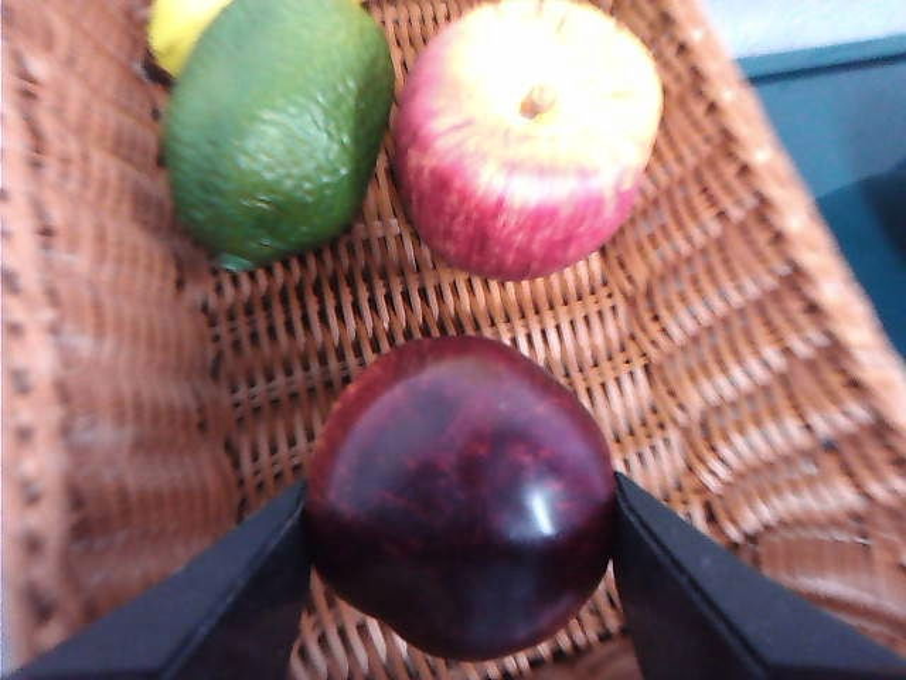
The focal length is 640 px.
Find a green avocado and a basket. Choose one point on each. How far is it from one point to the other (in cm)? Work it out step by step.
Green avocado: at (278, 112), depth ~ 15.8 cm
Basket: at (171, 383), depth ~ 16.7 cm
Gap in the image plane ~ 7.3 cm
Depth gap = 16.7 - 15.8 = 0.9 cm
Straight-line distance = sqrt(gap in the image plane**2 + depth gap**2) = sqrt(7.3**2 + 0.9**2) = 7.4 cm
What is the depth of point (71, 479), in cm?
12.7
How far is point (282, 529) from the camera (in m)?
0.100
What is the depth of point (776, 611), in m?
0.076
